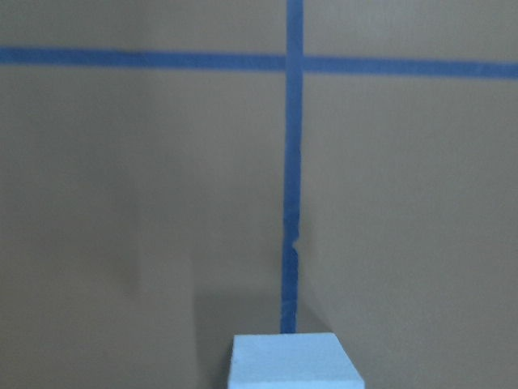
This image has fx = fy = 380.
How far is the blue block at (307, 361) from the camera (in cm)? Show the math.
Physical span: about 5.8 cm
Opposite edges: (231, 361), (350, 361)
Span in the image = 350 - 231 = 119 px
Depth = focal length * physical span / span in the image = 380 * 5.8 / 119 = 18.5 cm
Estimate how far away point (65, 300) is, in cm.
21.7
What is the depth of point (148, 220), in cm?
21.7
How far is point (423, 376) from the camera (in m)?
0.224
